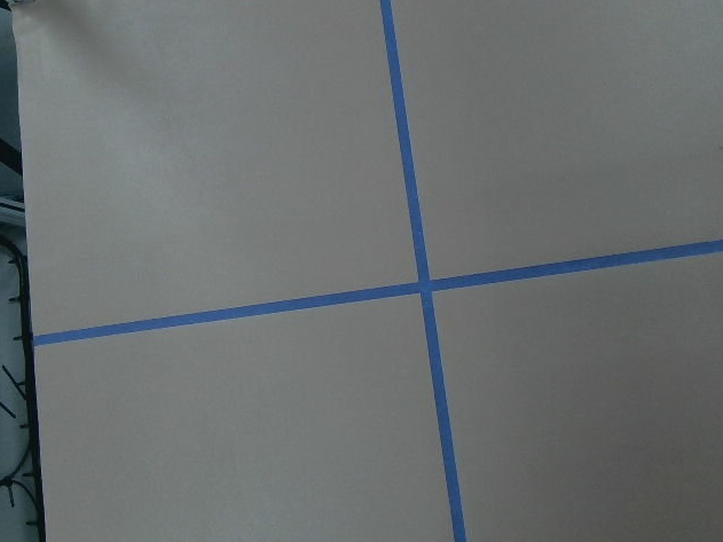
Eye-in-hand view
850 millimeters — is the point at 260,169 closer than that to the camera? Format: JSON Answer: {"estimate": true}
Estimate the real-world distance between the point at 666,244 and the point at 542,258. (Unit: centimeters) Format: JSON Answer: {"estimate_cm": 10}
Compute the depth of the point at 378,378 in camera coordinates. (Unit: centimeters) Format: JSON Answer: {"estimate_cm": 47}
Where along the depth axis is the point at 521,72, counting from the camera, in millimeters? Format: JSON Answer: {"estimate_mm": 470}
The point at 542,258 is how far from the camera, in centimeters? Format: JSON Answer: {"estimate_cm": 45}
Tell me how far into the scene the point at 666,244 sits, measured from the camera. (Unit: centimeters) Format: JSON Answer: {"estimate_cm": 44}
